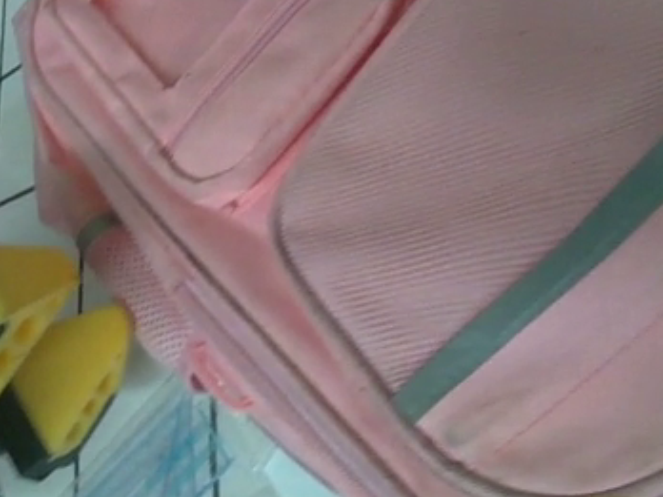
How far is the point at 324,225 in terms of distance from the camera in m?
0.236

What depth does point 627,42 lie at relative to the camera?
204mm

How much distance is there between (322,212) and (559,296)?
7.9 centimetres

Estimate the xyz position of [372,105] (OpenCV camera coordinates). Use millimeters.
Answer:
(12, -44, 238)

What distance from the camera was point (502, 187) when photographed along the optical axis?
0.692ft

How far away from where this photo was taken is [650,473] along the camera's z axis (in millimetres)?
176

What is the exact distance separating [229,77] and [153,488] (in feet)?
0.650

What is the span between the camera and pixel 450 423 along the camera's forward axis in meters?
0.198

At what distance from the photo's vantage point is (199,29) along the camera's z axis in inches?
11.41

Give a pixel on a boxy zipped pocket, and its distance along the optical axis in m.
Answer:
(233, 14), 0.283 m

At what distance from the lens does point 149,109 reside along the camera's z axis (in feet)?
0.948

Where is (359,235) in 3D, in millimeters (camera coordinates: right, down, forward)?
(8, -4, 230)

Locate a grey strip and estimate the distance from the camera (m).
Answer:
[616,212], 0.184 m

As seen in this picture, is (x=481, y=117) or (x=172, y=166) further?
(x=172, y=166)

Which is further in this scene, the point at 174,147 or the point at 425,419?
the point at 174,147

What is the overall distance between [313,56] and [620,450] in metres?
0.151

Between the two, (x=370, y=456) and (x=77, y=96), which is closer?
(x=370, y=456)

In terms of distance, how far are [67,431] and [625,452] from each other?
0.677ft

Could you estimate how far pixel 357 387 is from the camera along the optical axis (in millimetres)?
218
